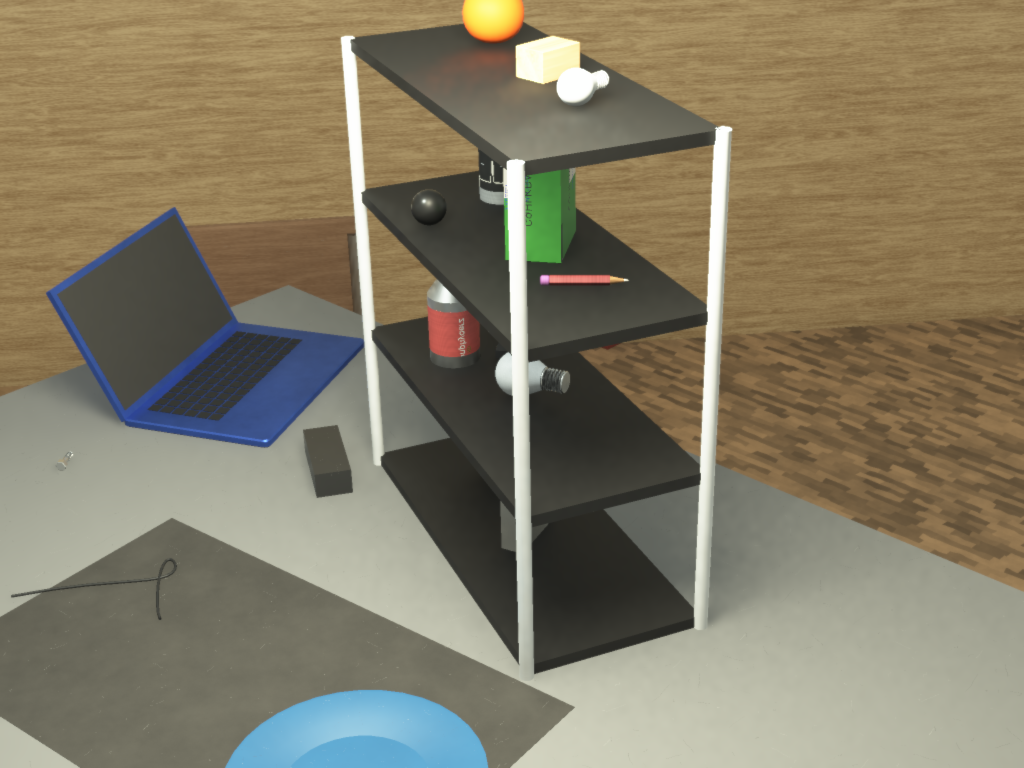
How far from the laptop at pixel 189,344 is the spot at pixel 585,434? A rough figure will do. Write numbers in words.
Three feet

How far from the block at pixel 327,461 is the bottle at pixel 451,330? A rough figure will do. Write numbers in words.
One foot

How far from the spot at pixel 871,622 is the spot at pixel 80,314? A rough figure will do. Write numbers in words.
Four feet

